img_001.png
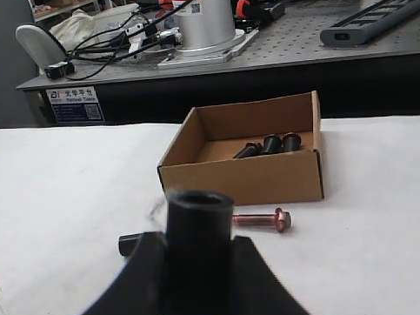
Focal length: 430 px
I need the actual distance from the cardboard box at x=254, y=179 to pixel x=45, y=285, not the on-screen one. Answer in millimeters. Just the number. 198
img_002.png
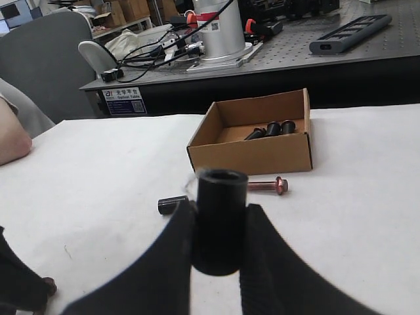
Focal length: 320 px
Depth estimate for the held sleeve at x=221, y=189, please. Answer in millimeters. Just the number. 106
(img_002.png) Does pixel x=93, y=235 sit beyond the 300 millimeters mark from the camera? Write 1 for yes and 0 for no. 1
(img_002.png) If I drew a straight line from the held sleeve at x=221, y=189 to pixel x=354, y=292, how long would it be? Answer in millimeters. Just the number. 182
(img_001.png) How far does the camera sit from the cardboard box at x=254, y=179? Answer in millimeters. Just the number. 376
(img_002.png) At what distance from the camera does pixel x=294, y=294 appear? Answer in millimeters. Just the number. 66
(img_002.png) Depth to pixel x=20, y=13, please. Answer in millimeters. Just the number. 2990
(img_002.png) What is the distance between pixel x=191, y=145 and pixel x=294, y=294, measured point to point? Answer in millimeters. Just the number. 340
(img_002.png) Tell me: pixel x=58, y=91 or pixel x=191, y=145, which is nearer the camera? pixel x=191, y=145
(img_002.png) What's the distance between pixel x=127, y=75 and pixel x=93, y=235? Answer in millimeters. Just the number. 508
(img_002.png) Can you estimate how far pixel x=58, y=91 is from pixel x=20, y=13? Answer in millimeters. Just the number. 2455
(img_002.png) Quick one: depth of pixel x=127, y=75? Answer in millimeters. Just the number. 783
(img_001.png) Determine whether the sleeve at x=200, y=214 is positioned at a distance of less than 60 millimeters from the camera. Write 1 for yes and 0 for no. 0
